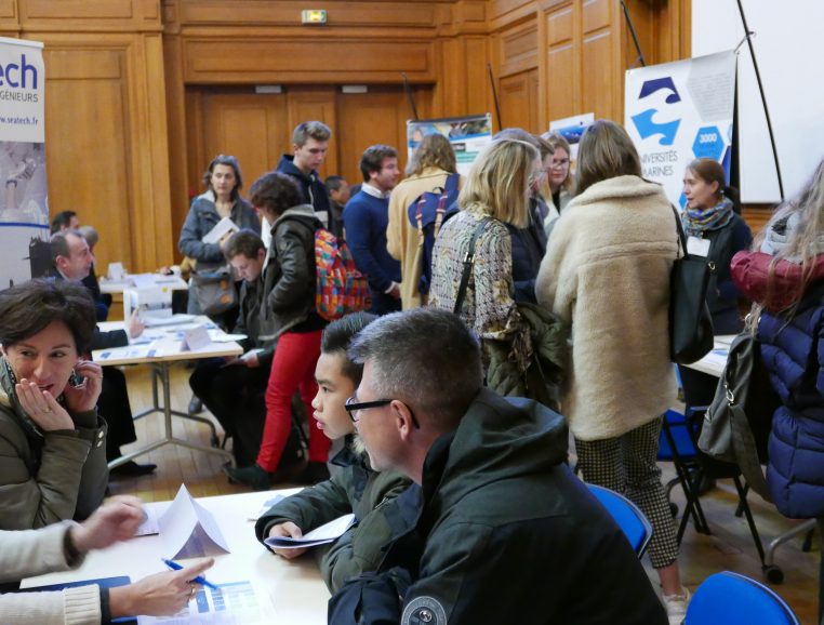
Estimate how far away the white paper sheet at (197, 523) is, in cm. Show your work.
Edge pixels: (183, 484), (183, 558)
True size ≈ 16.7 cm
Apparent size = 558 − 484 = 74 px
Focal length ≈ 930 px
Distance from the camera = focal length × true size ÷ apparent size = 930 × 16.7 ÷ 74 = 209.9 cm
